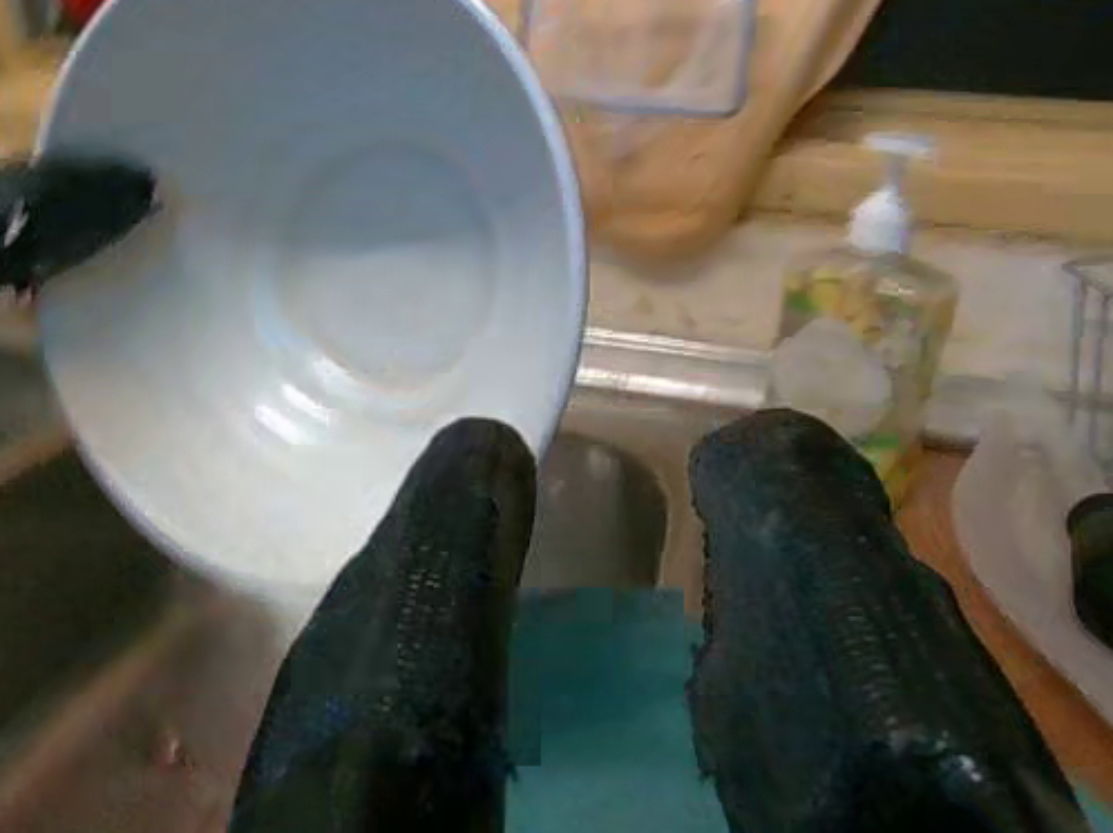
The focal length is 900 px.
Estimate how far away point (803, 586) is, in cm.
6.8
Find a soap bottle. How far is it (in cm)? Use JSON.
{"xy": [852, 298], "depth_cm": 43.1}
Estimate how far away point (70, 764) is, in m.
0.479
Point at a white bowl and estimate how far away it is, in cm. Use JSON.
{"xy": [309, 264], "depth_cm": 29.0}
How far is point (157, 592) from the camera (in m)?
0.562
